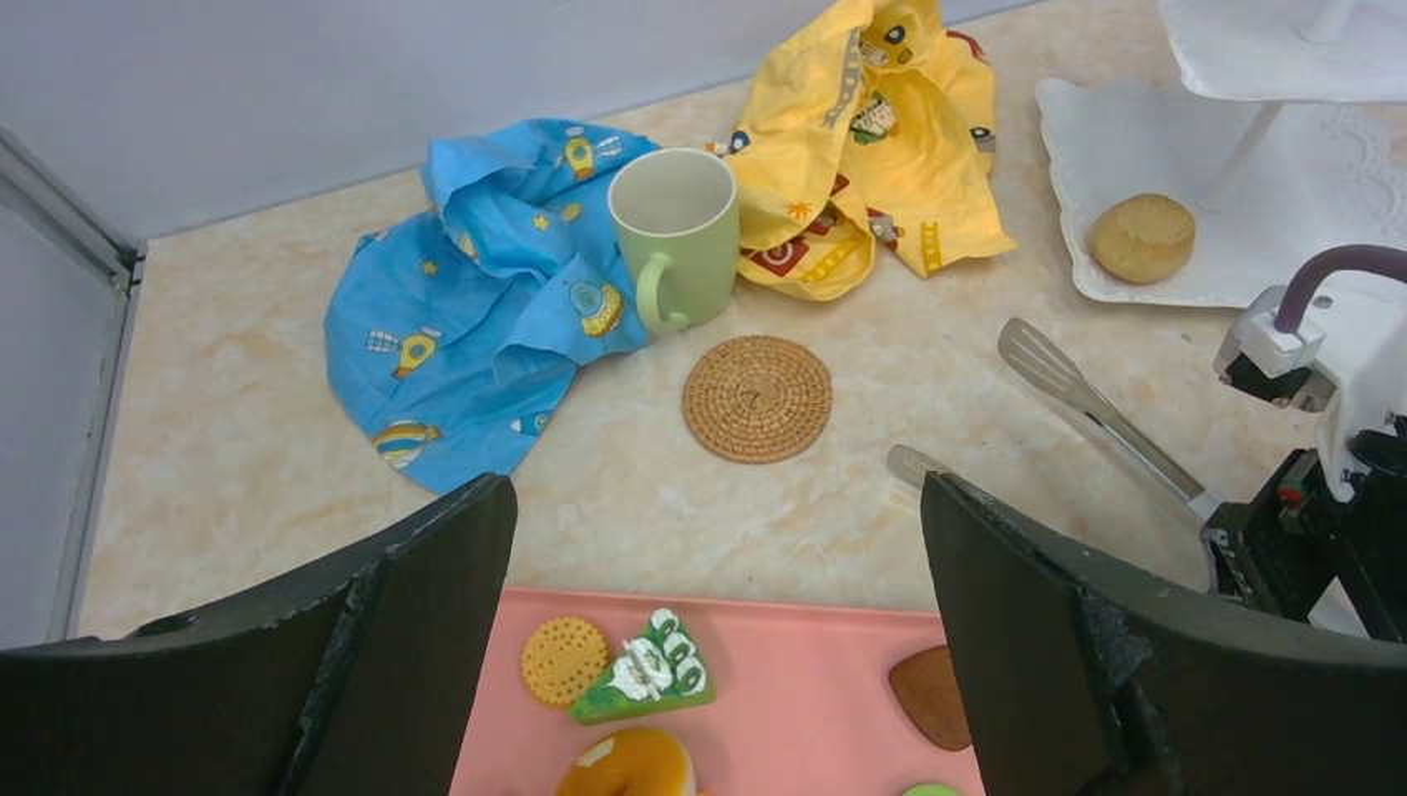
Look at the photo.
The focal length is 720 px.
### Let's figure out how wide the round woven brown coaster at pixel (759, 398) is.
The physical width of the round woven brown coaster at pixel (759, 398) comes out to 9.8 cm.

### From this vantage point, how far off is the little toy pastries at pixel (647, 670)?
The depth of the little toy pastries at pixel (647, 670) is 35.2 cm.

### nearer the camera? the round woven brown coaster at pixel (759, 398) or the flat pink plastic tray at pixel (782, 680)
Between the round woven brown coaster at pixel (759, 398) and the flat pink plastic tray at pixel (782, 680), the one more in the foreground is the flat pink plastic tray.

